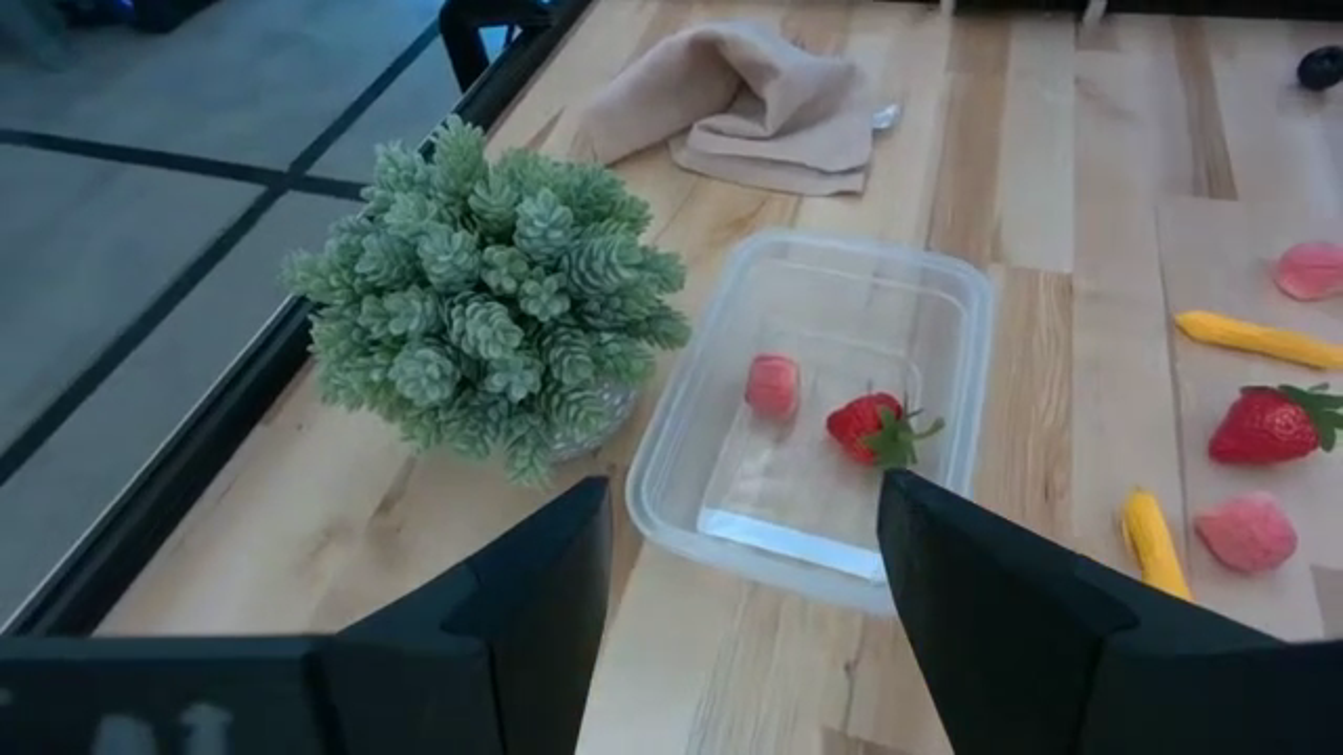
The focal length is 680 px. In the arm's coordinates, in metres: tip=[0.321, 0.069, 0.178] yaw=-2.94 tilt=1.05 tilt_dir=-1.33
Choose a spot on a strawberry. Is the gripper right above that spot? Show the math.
Strawberry: at (880, 428)
Spot straight below the gripper: below the picture
Offset right in the picture: about 0.066 m
Offset up in the picture: about 0.120 m
Picture right, in the arm's axes = (cos(yaw), sin(yaw)) = (cos(-2.94), sin(-2.94)) = (-0.980, -0.200)
Picture up, in the arm's axes = (-sin(yaw), cos(yaw)) = (0.200, -0.980)
Move = offset right * picture right + offset up * picture up = 0.066 * (-0.980, -0.200) + 0.120 * (0.200, -0.980) = (-0.041, -0.131) m
Goal = tip + move = (0.321, 0.069) + (-0.041, -0.131) = (0.280, -0.062) m
Distance to move = sqrt((-0.041)^2 + (-0.131)^2) = 0.137 m
Lined up (within 0.02 m)? 0.137 >= 0.02, so no
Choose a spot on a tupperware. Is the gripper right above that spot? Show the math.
Tupperware: at (819, 412)
Spot straight below the gripper: below the picture
Offset right in the picture: about 0.046 m
Offset up in the picture: about 0.149 m
Picture right, in the arm's axes = (cos(yaw), sin(yaw)) = (cos(-2.94), sin(-2.94)) = (-0.980, -0.200)
Picture up, in the arm's axes = (-sin(yaw), cos(yaw)) = (0.200, -0.980)
Move = offset right * picture right + offset up * picture up = 0.046 * (-0.980, -0.200) + 0.149 * (0.200, -0.980) = (-0.015, -0.155) m
Goal = tip + move = (0.321, 0.069) + (-0.015, -0.155) = (0.306, -0.086) m
Distance to move = sqrt((-0.015)^2 + (-0.155)^2) = 0.156 m
Lined up (within 0.02 m)? 0.156 >= 0.02, so no
